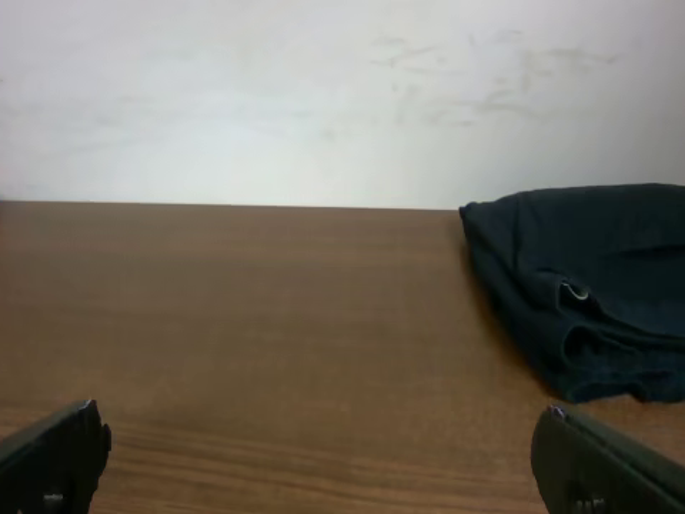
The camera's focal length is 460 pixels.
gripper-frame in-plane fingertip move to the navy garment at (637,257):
27.6 centimeters right and 9.7 centimeters down
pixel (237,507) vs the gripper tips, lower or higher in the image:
lower
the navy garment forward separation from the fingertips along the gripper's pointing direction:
29.4 centimeters
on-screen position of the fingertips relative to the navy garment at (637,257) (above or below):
below
